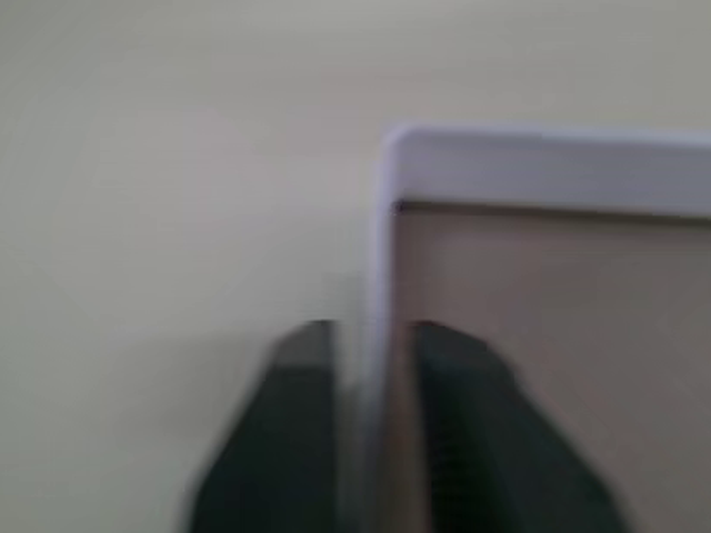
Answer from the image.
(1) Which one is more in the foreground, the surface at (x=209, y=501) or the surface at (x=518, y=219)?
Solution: It's the surface at (x=209, y=501).
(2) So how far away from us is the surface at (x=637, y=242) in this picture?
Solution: The camera is 12.4 cm from the surface at (x=637, y=242).
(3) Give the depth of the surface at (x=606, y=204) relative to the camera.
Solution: Depth: 12.4 cm.
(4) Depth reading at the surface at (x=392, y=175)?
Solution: 11.5 cm, roughly.
